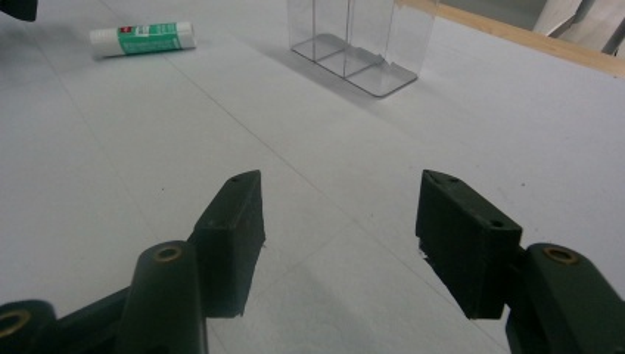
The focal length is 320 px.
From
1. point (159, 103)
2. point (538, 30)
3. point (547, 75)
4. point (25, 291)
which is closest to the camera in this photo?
point (25, 291)

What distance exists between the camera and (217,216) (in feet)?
0.247

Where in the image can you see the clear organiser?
[361,37]

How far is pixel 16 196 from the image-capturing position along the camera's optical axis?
20.1cm

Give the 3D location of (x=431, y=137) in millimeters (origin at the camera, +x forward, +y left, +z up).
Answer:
(238, -89, 29)

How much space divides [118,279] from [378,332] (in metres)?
0.132

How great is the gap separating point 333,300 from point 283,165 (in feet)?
0.318

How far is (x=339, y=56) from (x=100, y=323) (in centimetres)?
26.9

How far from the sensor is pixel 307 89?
0.283 meters

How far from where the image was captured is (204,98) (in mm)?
276

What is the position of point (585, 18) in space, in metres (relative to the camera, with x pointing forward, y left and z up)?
(1.791, -1.539, 0.888)

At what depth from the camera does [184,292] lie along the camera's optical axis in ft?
0.185

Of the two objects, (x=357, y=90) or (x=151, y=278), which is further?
(x=357, y=90)

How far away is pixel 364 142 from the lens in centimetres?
23.5

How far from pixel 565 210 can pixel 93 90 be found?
374 millimetres

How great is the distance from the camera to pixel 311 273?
166 mm

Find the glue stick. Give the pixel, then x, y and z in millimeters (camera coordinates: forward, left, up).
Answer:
(143, 39), at (315, 167, 136)

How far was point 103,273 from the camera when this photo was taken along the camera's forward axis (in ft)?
0.544

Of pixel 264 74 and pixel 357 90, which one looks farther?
pixel 264 74
